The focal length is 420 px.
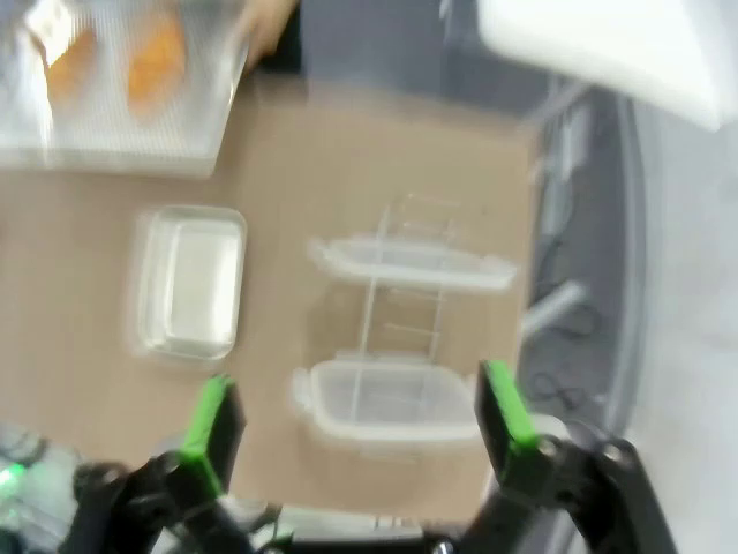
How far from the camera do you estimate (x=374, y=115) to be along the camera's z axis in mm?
548

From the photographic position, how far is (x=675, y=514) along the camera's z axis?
1.00m

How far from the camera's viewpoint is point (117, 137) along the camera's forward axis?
504 millimetres

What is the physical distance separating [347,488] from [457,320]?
0.28m

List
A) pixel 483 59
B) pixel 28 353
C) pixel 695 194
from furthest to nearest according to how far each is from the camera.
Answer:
pixel 483 59 → pixel 695 194 → pixel 28 353

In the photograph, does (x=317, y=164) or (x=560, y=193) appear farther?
(x=560, y=193)

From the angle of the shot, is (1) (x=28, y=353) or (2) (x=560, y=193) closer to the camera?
(1) (x=28, y=353)

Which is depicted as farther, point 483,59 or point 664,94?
point 483,59

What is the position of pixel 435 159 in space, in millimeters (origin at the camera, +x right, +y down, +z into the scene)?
(91, -172, 550)

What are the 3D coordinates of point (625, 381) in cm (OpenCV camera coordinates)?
(104.4, 38.6, 145.7)

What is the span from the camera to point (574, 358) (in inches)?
58.63

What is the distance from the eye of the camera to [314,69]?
142.6 centimetres

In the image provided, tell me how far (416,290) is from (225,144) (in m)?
0.33

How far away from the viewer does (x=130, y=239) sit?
52.0 cm

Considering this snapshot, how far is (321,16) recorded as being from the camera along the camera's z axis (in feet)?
4.72

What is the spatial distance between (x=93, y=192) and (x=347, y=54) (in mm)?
1228

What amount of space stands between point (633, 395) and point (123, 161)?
1.80m

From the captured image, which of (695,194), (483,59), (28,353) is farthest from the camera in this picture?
(483,59)

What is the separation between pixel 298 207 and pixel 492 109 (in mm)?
1240

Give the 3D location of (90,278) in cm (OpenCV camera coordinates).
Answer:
(-40.1, -1.1, 51.4)

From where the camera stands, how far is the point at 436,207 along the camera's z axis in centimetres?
54.7

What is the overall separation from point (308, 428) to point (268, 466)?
0.08 metres

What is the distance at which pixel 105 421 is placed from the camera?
0.51 meters
